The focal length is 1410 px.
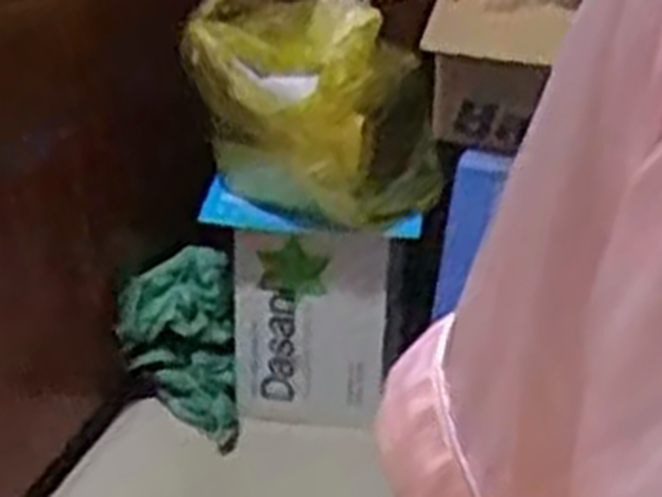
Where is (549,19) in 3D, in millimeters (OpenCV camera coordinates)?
(255, -267, 1654)

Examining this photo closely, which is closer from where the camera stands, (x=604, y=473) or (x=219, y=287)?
(x=604, y=473)

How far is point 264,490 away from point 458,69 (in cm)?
71.6

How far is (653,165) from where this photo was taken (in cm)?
25.7

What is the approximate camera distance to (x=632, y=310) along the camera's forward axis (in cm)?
26.3

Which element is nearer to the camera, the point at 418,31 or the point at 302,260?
the point at 418,31

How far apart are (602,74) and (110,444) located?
1823 mm

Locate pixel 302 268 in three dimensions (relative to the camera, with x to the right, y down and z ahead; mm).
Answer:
(-40, 28, 1982)

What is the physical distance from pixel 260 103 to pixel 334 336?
0.46m

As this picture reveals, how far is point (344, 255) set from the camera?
6.636ft

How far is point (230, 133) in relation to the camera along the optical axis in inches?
68.37

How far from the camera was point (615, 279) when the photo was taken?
0.27m

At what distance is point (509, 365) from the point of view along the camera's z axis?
33.3 centimetres

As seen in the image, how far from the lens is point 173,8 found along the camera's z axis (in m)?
2.04

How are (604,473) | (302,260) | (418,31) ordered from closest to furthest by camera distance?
1. (604,473)
2. (418,31)
3. (302,260)

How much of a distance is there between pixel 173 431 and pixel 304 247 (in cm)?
35.7

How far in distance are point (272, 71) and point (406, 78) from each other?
0.17m

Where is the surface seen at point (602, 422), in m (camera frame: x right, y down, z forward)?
(0.052, 0.033, 0.268)

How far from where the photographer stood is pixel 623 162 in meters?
0.27

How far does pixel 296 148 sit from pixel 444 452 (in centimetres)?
138.5

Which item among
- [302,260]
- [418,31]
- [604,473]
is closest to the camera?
[604,473]

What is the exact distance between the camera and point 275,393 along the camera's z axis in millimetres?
2088

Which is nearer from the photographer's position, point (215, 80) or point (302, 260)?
point (215, 80)
